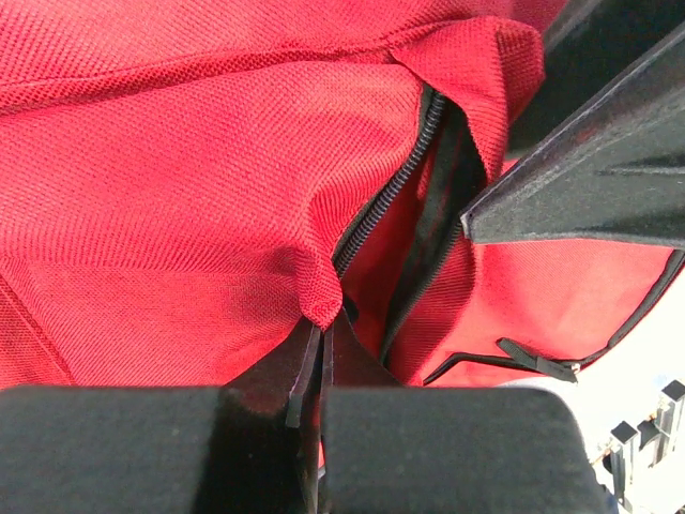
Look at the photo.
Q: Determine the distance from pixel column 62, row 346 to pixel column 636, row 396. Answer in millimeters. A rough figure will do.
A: about 755 millimeters
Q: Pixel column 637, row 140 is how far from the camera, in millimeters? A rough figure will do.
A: about 83 millimeters
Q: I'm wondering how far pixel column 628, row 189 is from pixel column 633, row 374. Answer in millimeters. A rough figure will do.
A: about 610 millimeters
